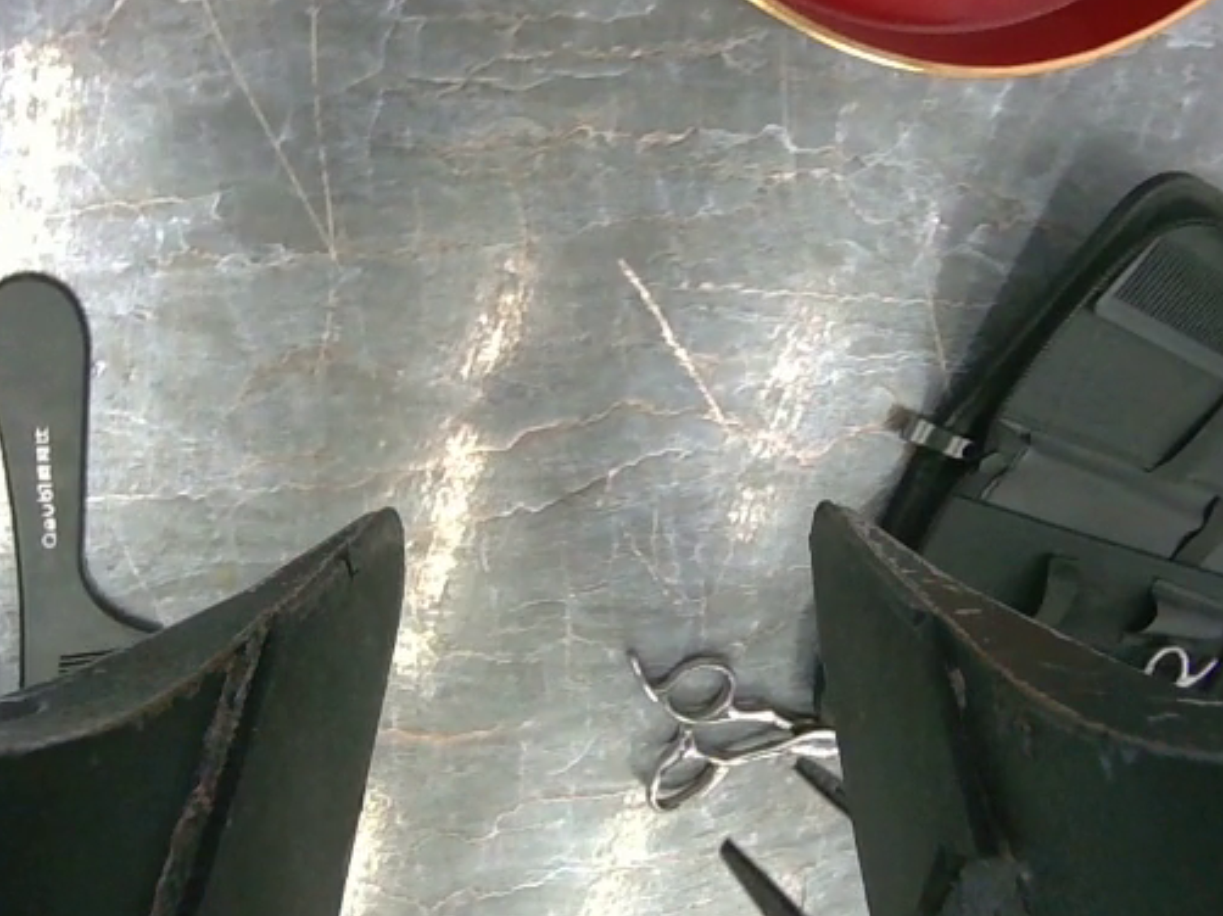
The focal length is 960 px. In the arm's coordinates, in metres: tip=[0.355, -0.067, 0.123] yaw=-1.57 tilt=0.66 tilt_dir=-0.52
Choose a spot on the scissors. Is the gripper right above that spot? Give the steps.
Scissors: at (685, 773)
Spot straight below the gripper: (452, 360)
Error right in the picture ≈ 0.075 m
Error up in the picture ≈ -0.158 m
Picture right, in the arm's axes = (cos(yaw), sin(yaw)) = (cos(-1.57), sin(-1.57)) = (0.001, -1.000)
Picture up, in the arm's axes = (-sin(yaw), cos(yaw)) = (1.000, 0.001)
Move = error right × picture right + error up × picture up = 0.075 × (0.001, -1.000) + (-0.158) × (1.000, 0.001) = (-0.158, -0.075) m
New position = tip + move = (0.355, -0.067) + (-0.158, -0.075) = (0.197, -0.142) m
Distance to move = √((-0.158)² + (-0.075)²) = 0.175 m
Lined up (within 0.02 m)? 0.175 ≥ 0.02, so no
